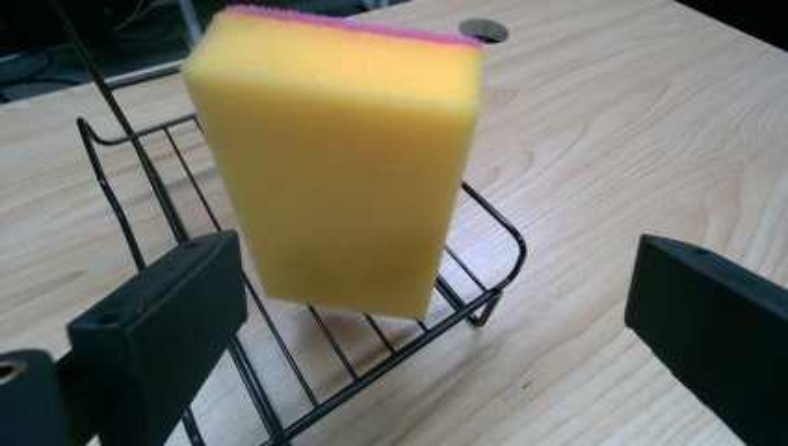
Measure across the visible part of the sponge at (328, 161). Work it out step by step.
Real size ≈ 6.7 cm
Edges: (209, 144), (459, 181)
Size in pixels = sqrt((459 - 209)^2 + (181 - 144)^2) = 253 px
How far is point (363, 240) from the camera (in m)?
0.13
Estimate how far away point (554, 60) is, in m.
0.37
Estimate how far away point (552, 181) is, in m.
0.28
